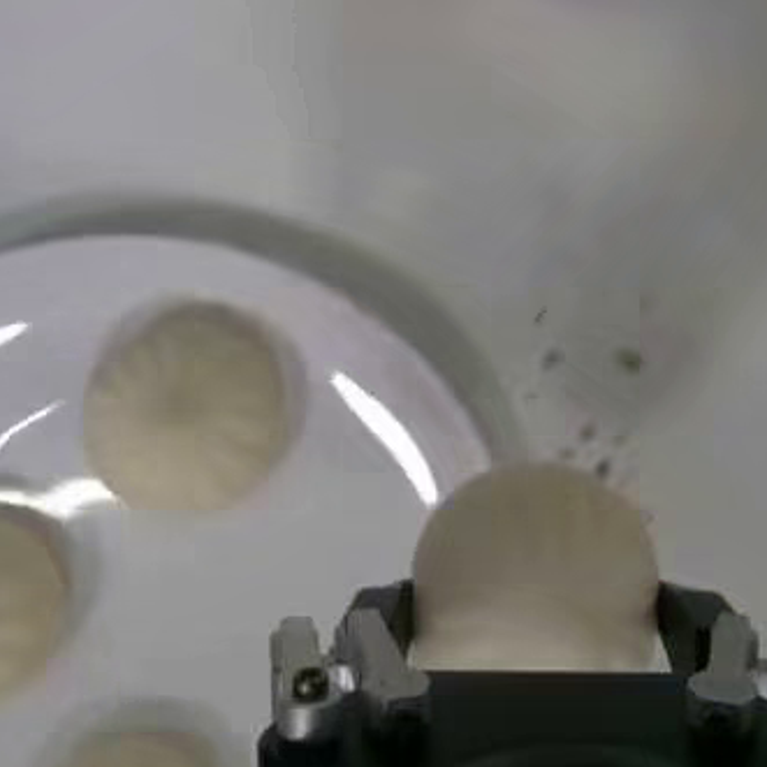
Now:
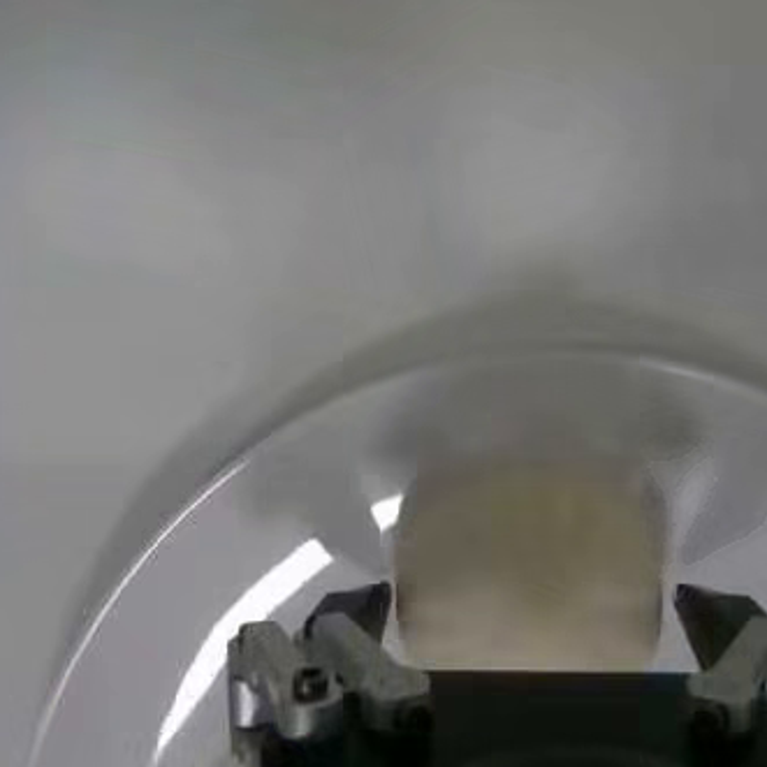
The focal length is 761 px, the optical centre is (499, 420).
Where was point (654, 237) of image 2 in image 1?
[364, 201]
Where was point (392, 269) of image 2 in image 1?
[159, 163]
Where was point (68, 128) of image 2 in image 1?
out of view
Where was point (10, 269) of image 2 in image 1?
out of view
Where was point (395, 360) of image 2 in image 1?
[143, 230]
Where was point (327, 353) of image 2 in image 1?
[91, 209]
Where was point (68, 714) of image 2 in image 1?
out of view
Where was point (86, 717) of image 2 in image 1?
out of view
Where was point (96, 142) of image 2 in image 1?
out of view
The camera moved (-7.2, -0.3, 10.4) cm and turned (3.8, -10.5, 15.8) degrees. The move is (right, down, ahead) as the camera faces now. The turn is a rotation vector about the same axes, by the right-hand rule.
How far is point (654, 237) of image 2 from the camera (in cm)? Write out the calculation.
Same point in image 1: (364, 201)
Lens distortion: small
With the camera's turn undone = (364, 201) rotated by (-3.8, 10.5, -15.8) degrees = (459, 283)
Parallax in x = 459 − 654 = -195 px
Pixels from centre = 459 − 499 = -40 px
Depth = (focal length × move right − pixels from centre × move ahead) / parallax = (761 × (-7.2) − (-40) × 10.4) / (-195) = (-5479.2 − (-416)) / (-195) = -5063.2 / (-195) = 26.0 cm
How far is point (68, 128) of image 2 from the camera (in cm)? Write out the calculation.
Same point in image 1: out of view, so can't triangulate
Depth by eye ≈ 25.0 cm
